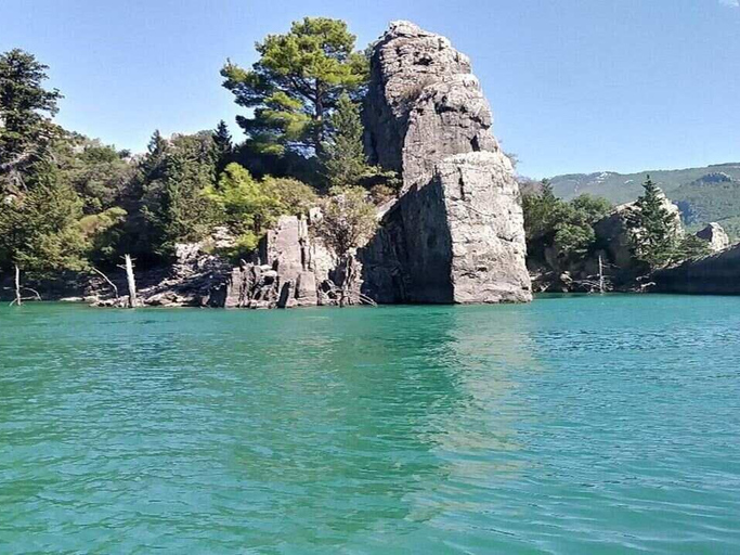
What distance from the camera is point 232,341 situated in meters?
22.8

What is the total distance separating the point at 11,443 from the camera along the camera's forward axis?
32.5 feet

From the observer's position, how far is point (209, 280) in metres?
47.1

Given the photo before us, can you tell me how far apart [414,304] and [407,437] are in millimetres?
33506

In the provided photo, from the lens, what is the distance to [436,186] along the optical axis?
43.2 meters

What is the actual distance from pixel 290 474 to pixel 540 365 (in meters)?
9.66

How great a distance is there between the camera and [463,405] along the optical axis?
1210cm

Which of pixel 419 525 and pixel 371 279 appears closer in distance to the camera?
pixel 419 525

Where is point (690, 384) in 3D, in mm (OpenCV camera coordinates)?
(6387, 2126, 13789)

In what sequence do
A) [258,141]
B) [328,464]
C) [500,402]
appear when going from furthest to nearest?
1. [258,141]
2. [500,402]
3. [328,464]

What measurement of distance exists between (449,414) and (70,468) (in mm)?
5847

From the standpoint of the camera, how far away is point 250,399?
510 inches

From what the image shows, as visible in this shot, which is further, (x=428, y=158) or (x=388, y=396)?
(x=428, y=158)

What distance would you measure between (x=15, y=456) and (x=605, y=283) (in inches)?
2122

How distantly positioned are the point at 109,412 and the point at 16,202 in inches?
1809

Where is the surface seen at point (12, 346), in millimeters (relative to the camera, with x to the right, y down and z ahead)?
(-11670, 2245, 22114)

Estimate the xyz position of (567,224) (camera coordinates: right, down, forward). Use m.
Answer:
(16.57, -4.42, 57.96)

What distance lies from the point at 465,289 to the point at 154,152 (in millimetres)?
33801

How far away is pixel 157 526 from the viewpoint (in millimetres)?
6726

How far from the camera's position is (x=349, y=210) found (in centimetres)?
4536

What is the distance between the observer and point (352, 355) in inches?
747

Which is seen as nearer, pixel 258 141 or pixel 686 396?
pixel 686 396

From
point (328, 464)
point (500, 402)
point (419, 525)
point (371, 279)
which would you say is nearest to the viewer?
point (419, 525)
